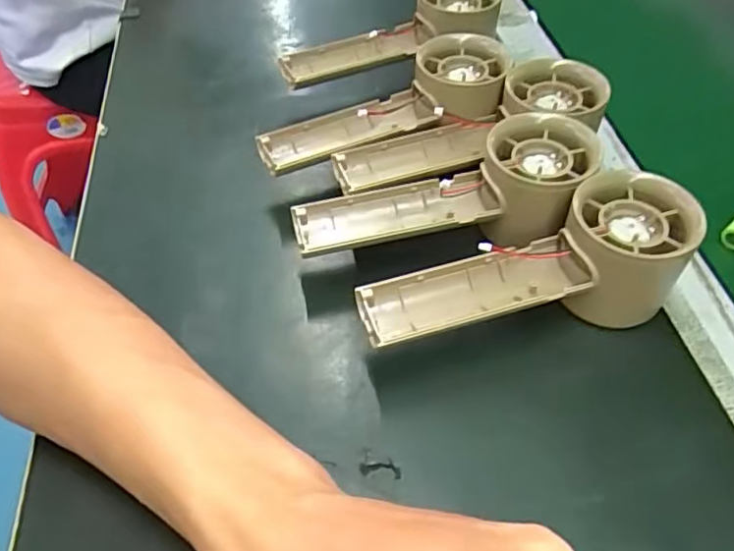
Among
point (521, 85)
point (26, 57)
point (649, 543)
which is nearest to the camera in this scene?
point (649, 543)

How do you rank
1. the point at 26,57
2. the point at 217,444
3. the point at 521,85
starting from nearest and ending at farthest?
the point at 217,444 → the point at 521,85 → the point at 26,57

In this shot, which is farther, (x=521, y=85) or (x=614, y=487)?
(x=521, y=85)

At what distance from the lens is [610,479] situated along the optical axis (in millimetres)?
254

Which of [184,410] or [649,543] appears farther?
[649,543]

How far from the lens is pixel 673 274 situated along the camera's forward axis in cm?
27.6

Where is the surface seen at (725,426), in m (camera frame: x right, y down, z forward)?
(0.159, 0.067, 0.270)

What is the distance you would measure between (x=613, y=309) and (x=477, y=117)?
0.464 ft

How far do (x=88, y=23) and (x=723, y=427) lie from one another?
0.824 m

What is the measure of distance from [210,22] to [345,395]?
45.1 cm

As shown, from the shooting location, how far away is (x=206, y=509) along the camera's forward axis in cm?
18.2

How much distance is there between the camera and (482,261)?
29.3 cm

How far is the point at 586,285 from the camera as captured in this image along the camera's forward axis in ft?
0.913

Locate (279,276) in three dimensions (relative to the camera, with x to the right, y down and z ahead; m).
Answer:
(-0.047, 0.001, 0.327)

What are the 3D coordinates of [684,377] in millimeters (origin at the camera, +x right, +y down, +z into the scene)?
(149, 48, 286)

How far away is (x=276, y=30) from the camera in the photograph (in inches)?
18.58

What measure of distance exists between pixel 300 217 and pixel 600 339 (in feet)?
0.534

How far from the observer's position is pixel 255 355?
0.294 metres

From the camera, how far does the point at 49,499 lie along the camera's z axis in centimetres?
25.3

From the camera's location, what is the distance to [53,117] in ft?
3.150

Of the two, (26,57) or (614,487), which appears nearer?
(614,487)

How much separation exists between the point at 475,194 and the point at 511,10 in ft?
0.865

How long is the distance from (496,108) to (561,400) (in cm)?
17.3
